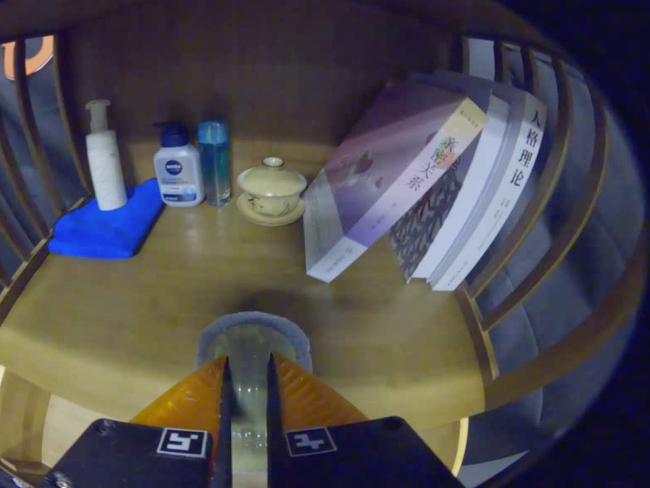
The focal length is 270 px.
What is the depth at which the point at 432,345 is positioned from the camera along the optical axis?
23.7 cm

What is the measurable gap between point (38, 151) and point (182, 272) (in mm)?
270

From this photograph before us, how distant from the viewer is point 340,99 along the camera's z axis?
29.1 cm

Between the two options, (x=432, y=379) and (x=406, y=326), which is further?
(x=406, y=326)

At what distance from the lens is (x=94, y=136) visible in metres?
0.219

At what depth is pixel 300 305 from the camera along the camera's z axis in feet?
0.812

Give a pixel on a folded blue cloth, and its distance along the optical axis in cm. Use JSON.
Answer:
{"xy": [107, 230], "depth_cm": 23.9}

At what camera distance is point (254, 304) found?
0.781 feet

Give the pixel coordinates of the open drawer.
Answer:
[61, 431]

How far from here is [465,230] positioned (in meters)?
0.247

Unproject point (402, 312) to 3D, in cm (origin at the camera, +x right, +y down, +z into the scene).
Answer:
(8.4, 7.8, 26.3)

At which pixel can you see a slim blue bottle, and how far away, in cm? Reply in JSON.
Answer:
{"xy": [214, 161], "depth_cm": 29.8}

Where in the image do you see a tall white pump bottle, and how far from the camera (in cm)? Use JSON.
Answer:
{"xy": [104, 159], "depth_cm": 24.5}

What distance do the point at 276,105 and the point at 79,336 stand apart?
367 millimetres

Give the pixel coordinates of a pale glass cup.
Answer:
(249, 356)

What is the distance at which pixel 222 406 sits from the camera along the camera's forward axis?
0.265 ft

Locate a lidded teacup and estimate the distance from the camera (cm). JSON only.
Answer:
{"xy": [272, 190], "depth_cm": 29.1}

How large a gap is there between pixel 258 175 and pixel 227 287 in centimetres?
15.3

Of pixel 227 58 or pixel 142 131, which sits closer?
pixel 227 58

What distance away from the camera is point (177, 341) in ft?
0.617

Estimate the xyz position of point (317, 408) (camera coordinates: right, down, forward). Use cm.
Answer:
(0.2, 7.2, 8.6)

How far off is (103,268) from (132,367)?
0.144 metres
